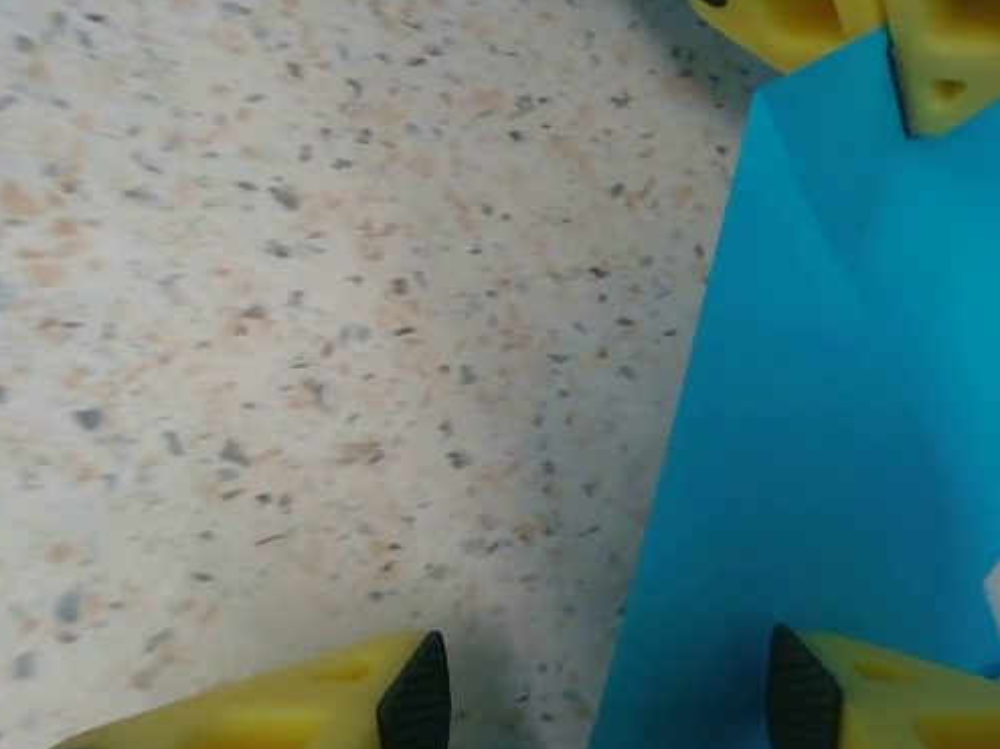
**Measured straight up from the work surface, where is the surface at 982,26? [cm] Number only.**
5.3

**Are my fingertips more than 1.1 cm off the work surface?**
yep

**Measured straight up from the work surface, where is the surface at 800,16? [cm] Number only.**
3.6

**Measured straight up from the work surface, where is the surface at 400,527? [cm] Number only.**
0.0

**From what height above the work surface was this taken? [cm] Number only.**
11.6

